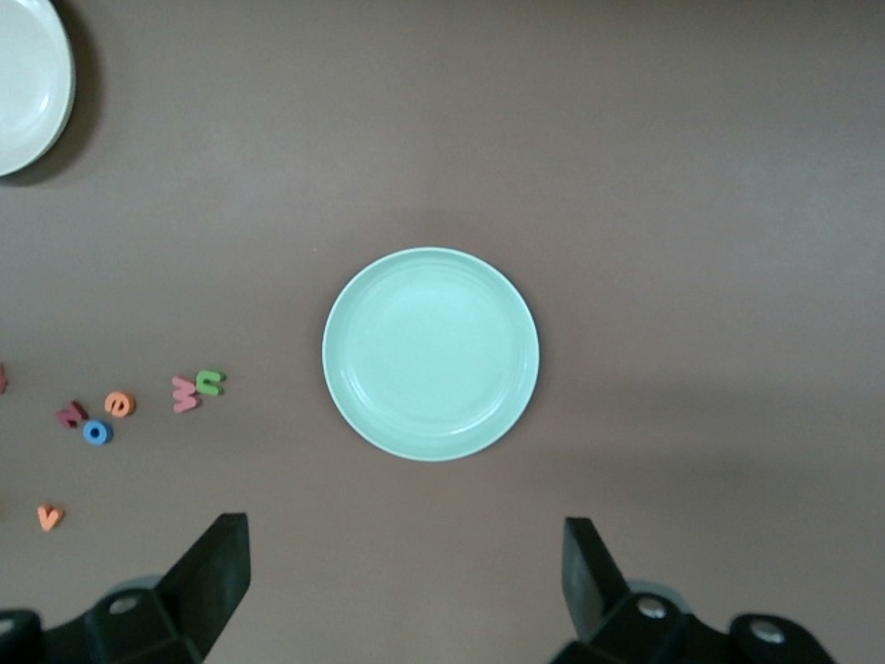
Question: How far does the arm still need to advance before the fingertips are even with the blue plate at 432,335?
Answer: 13.7 in.

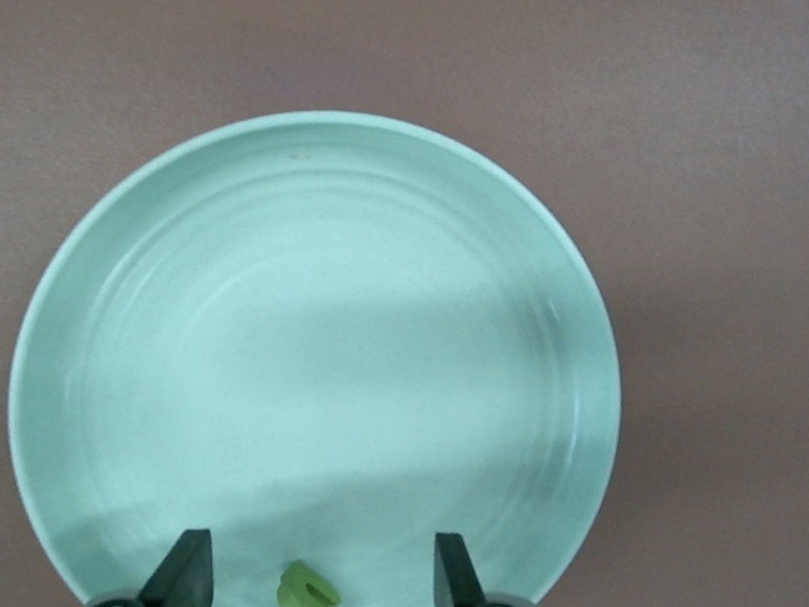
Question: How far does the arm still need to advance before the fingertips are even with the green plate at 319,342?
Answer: 1.8 in.

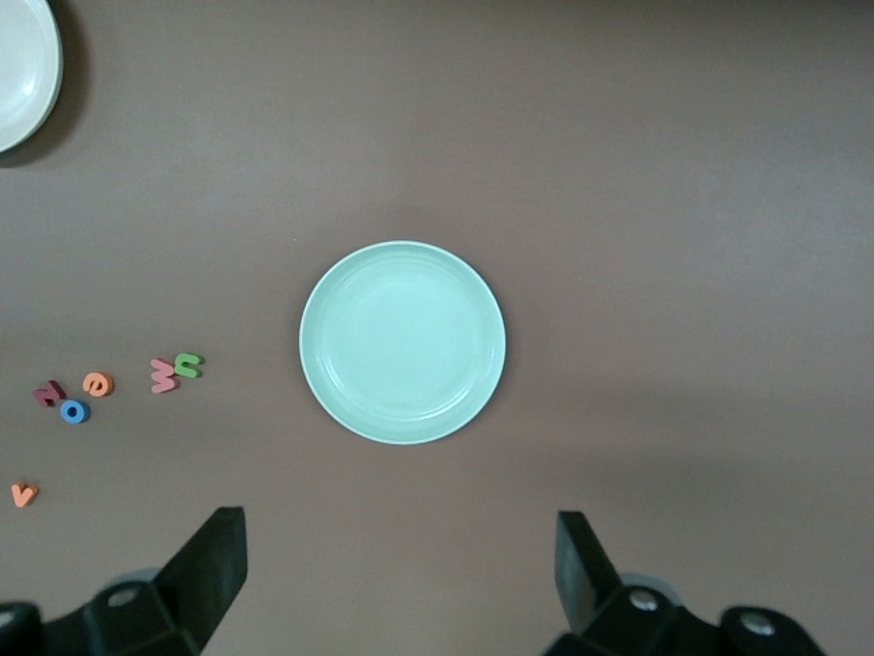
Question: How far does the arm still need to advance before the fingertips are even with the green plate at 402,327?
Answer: 14.5 in.

